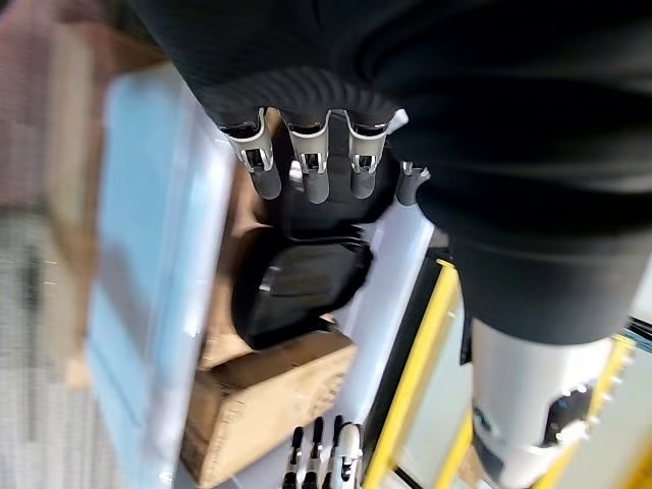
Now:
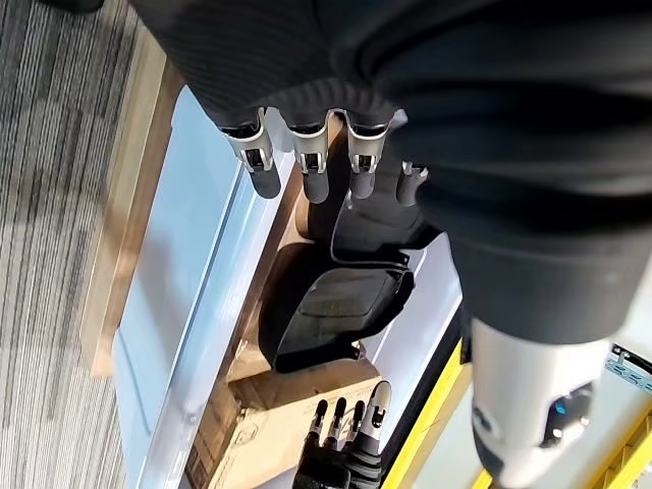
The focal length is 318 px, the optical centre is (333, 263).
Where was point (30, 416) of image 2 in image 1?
[10, 440]
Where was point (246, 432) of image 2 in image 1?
[233, 411]
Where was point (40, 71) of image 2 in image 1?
out of view
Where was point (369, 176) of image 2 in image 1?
on the gripper
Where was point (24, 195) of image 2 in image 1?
out of view
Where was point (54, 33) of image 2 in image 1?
out of view
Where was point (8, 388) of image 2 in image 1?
out of view
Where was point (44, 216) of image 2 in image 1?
out of view
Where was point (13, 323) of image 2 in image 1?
out of view
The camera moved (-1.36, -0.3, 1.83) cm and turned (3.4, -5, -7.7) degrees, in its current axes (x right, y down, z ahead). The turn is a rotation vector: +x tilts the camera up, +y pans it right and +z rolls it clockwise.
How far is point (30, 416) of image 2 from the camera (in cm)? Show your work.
Same point in image 1: (10, 440)
Lens distortion: small
With the camera's turn undone = (10, 440) rotated by (-3.4, 5, 7.7) degrees = (33, 408)
Disparity in y = 408 - 416 = -8 px, too small to triangulate
Depth by eye ~ 70.1 cm
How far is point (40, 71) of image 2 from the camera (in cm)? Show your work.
Same point in image 1: out of view, so can't triangulate
Depth by eye ~ 47.9 cm
